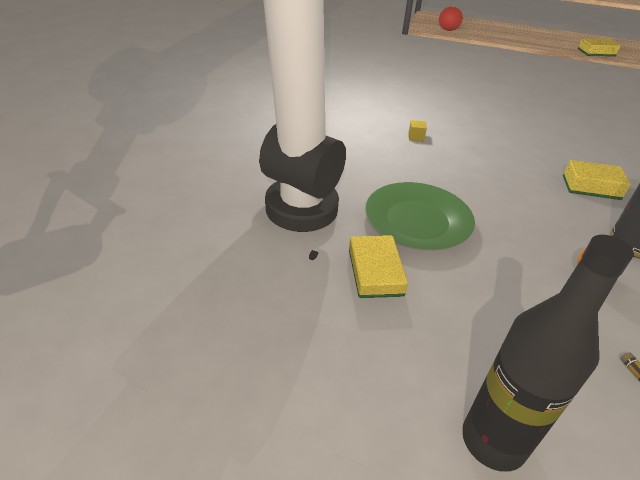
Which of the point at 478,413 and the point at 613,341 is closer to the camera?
the point at 478,413

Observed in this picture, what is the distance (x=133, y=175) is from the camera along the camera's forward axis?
92.2 centimetres

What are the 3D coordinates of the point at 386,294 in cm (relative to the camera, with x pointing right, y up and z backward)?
(10.0, -8.2, -70.8)

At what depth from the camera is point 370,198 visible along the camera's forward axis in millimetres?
871

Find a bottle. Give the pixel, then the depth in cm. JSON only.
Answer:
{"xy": [543, 362], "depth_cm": 40.5}

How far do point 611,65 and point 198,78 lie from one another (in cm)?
129.9

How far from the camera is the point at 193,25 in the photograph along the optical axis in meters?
1.617

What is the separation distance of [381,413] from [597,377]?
298 millimetres

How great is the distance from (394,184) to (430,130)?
0.949ft

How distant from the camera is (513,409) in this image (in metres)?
0.453

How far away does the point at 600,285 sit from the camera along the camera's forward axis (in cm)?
36.2

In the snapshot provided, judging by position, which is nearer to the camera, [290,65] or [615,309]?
[290,65]

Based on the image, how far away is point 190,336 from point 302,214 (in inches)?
10.90

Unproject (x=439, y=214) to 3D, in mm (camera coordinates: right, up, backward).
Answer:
(220, 47, -868)

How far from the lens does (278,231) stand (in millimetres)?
816

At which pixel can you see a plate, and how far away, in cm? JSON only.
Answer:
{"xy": [420, 215], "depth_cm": 86.3}

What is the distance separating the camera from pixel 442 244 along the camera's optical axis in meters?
0.788

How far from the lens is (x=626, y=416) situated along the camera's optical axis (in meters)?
0.582

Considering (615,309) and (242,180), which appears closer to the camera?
(615,309)
